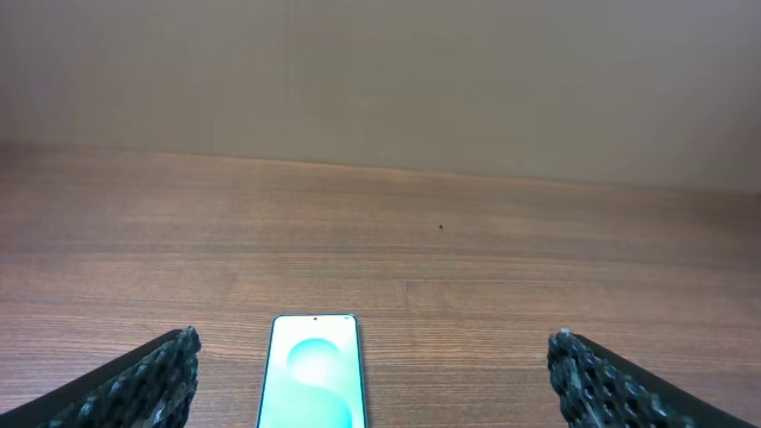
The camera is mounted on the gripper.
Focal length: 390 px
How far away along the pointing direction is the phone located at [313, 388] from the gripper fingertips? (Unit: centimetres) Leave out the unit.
11.4
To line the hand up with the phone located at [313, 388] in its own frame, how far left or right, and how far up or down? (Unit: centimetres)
left by 4.6, down by 15.1
